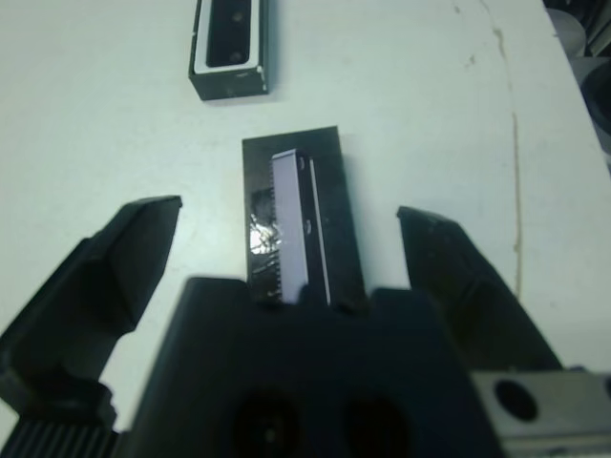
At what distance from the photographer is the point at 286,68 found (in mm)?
201

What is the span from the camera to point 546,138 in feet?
0.54

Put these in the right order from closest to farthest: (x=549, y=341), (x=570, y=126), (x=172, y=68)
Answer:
(x=549, y=341), (x=570, y=126), (x=172, y=68)

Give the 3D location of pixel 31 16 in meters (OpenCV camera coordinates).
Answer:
(-0.248, -0.207, 0.258)

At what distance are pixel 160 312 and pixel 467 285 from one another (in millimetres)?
150

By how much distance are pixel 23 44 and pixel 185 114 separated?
7.79 inches

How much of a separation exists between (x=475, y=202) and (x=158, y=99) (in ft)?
0.72

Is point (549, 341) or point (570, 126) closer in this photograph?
point (549, 341)

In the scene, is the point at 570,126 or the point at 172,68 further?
the point at 172,68

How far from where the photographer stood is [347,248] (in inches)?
5.17

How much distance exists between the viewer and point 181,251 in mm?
169

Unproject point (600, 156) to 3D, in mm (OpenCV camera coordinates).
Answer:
(181, -43, 156)

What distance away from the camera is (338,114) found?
18.4 cm

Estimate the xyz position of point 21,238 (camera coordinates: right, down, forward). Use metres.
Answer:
(-0.178, 0.005, 0.185)

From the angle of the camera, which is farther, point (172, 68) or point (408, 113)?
point (172, 68)

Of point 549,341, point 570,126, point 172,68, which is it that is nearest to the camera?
point 549,341

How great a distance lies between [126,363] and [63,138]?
0.17 meters

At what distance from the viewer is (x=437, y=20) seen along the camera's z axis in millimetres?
198

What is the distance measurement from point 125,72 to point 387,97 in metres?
0.20

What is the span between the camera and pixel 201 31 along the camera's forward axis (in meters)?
0.19

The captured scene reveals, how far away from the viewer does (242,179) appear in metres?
0.18

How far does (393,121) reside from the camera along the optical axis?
178mm

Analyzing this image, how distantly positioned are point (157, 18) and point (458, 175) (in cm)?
26.3
